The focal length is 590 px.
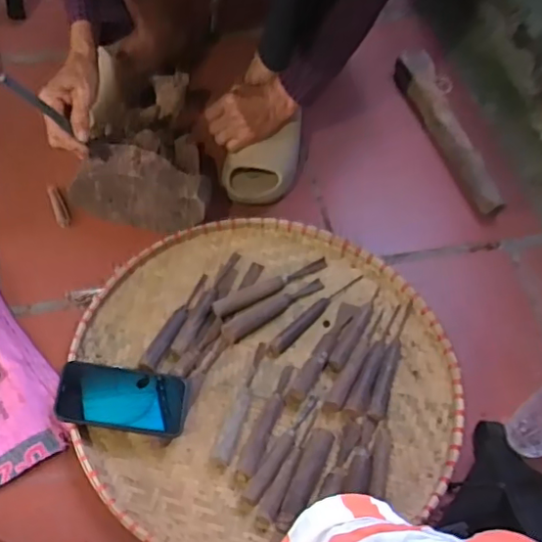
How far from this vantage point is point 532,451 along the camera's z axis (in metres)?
0.728

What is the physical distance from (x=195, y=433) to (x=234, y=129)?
452mm

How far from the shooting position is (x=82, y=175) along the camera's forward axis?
0.847m

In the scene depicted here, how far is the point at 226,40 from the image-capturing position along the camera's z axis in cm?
118.9

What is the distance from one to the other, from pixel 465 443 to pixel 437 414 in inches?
1.98

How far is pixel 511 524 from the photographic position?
667 mm

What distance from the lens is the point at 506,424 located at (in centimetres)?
76.0

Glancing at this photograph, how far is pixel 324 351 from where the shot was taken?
79.2cm

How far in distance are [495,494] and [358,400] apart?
0.191 metres

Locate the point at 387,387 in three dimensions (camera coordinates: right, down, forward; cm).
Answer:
(14.7, 15.7, 77.2)

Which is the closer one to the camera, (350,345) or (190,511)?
(190,511)

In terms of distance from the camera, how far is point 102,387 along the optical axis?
30.00 inches

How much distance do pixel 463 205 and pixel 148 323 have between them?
0.533m

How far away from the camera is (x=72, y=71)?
0.798 meters

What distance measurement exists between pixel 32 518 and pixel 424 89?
923 mm

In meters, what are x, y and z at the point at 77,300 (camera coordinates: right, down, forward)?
(-0.270, 0.045, 0.806)

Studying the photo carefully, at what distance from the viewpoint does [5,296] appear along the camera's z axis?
811 millimetres

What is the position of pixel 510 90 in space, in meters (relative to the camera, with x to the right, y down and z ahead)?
(0.403, -0.290, 1.186)

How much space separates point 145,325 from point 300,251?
10.04 inches
